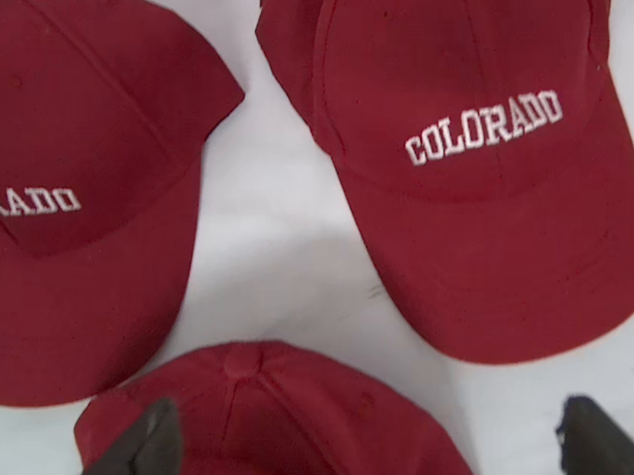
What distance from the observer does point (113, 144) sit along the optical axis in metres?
0.261

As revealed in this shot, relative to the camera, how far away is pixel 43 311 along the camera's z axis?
31.8cm

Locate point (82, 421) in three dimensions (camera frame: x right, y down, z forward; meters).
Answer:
(-0.111, 0.079, 0.278)

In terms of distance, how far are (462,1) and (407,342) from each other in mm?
176

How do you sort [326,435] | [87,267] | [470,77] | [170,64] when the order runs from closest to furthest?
[470,77] < [326,435] < [170,64] < [87,267]

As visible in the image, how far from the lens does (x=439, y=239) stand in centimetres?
26.5

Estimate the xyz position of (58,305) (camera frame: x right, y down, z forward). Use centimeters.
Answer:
(-14.3, 3.2, 31.6)

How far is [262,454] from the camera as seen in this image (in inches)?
9.20

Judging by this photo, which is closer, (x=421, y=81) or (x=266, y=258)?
(x=421, y=81)

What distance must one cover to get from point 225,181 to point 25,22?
13.0cm

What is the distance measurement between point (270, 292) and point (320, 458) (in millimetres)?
103

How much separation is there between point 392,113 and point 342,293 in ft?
0.365

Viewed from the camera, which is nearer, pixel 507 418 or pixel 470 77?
pixel 470 77

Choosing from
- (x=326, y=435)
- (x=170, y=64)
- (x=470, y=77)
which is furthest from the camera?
(x=170, y=64)

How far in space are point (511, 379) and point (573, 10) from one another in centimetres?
18.3

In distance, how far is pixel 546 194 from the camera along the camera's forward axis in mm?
247

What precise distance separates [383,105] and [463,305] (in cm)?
10.5

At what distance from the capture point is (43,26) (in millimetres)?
249

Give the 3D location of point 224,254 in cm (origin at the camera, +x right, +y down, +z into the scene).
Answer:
(-5.4, 0.7, 32.3)

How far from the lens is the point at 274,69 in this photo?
0.308 m

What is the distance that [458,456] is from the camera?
266 millimetres

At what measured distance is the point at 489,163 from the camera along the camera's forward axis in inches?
9.13

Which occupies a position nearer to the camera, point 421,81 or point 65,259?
point 421,81
